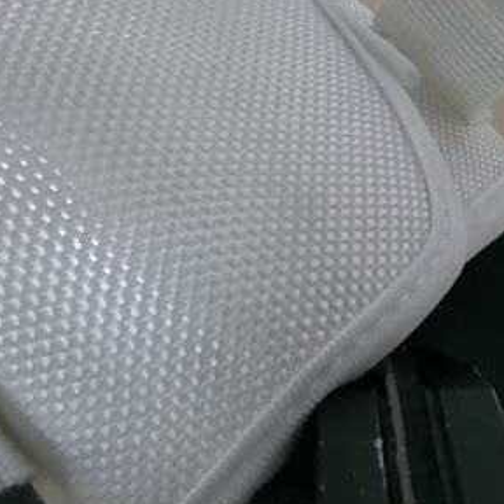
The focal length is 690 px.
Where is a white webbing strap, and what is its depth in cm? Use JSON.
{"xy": [469, 51], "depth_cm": 10.7}
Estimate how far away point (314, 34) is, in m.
0.093
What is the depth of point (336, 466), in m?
0.063
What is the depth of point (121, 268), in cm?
6.9
